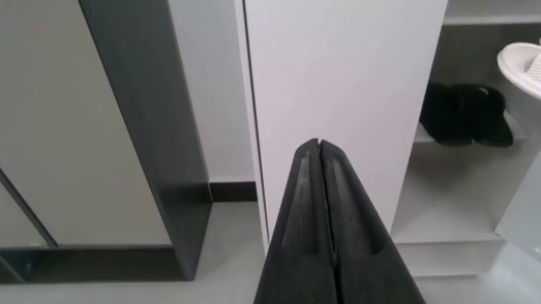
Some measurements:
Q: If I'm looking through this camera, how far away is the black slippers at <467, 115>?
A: about 681 mm
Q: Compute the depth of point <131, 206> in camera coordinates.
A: about 708 mm
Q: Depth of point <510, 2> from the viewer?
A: about 569 mm
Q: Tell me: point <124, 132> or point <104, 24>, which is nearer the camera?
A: point <104, 24>
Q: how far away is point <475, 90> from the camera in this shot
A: about 724 mm
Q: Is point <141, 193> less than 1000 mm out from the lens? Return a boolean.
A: true
